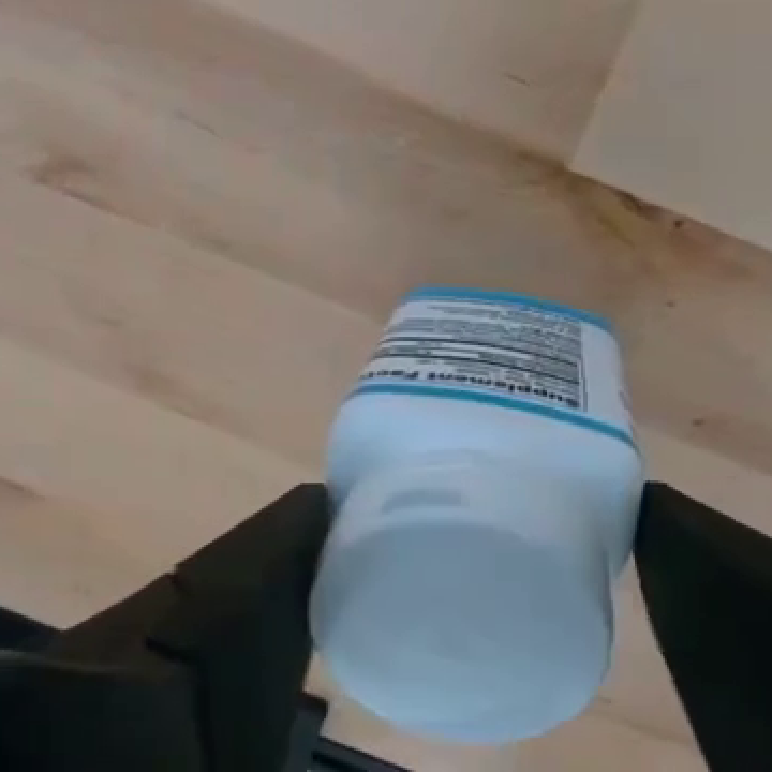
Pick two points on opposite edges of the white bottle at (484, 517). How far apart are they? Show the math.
Physical span ≈ 4.1 cm
Opposite edges: (330, 491), (628, 542)
Apparent span = √((628 - 330)² + (542 - 491)²) = 302 px
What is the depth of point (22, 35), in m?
0.143
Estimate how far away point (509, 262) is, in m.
0.143
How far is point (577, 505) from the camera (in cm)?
8.7
